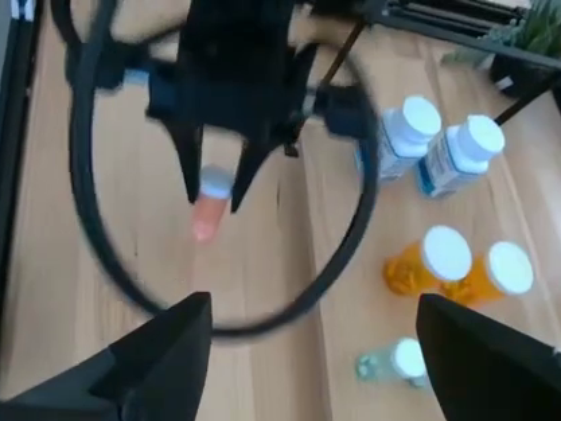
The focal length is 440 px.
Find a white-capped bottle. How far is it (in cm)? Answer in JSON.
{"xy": [463, 149], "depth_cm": 39.5}
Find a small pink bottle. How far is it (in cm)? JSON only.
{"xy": [217, 180], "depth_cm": 30.7}
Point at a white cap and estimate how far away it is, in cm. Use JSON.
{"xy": [448, 257], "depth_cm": 34.2}
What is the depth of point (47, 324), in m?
0.34
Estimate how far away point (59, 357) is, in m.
0.33
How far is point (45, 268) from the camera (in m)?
0.35
